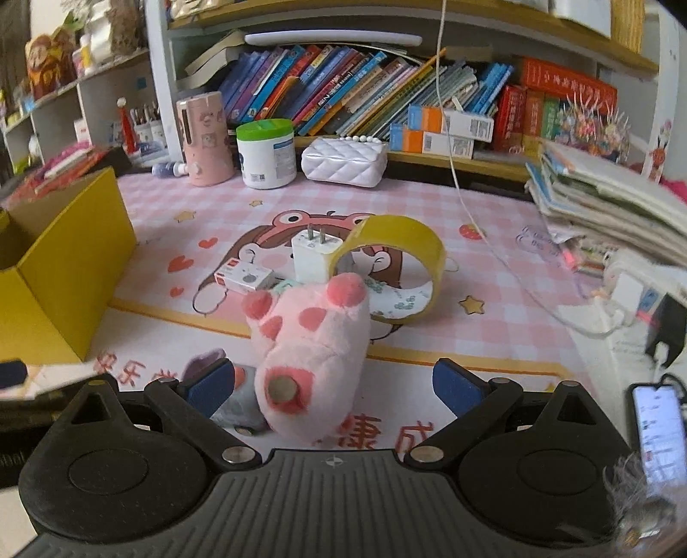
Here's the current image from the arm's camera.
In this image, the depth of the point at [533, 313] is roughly 11 in.
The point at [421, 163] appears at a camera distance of 20 in.
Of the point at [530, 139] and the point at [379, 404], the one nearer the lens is the point at [379, 404].
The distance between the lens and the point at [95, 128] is 27 in.
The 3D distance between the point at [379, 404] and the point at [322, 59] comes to 22 in.
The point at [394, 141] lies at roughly 20 in from the camera.
